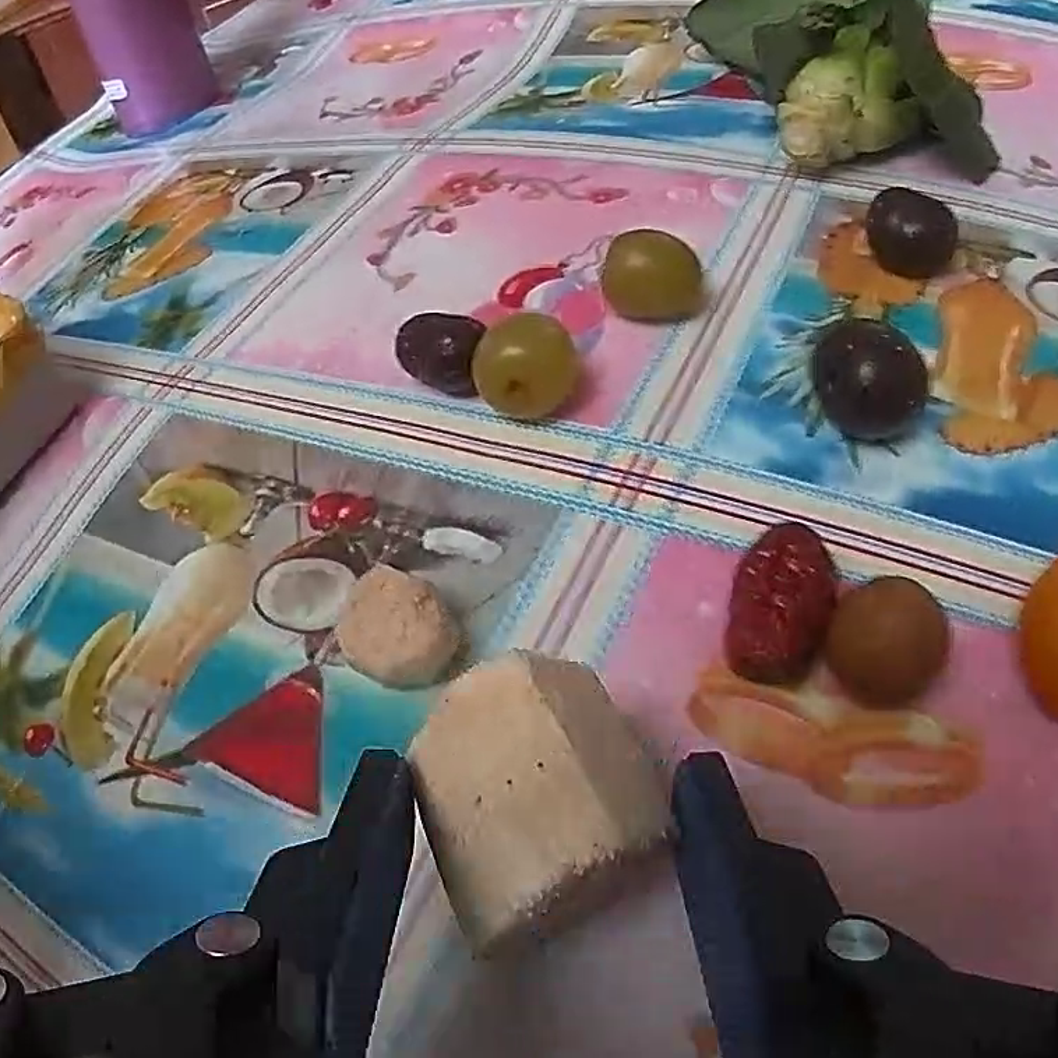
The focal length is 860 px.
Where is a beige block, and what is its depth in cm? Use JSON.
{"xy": [542, 794], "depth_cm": 10.4}
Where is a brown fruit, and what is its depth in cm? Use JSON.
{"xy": [891, 631], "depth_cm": 12.9}
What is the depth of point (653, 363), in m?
0.20
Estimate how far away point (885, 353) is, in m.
0.16
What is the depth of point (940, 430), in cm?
17.7
